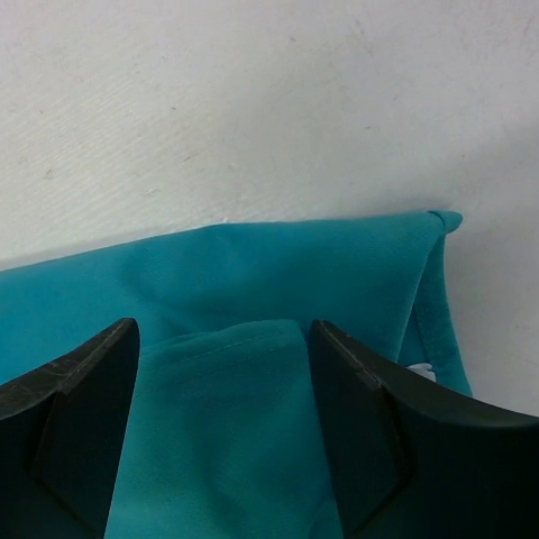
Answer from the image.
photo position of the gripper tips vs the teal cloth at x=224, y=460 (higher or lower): higher
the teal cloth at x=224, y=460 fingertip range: 5.2 cm
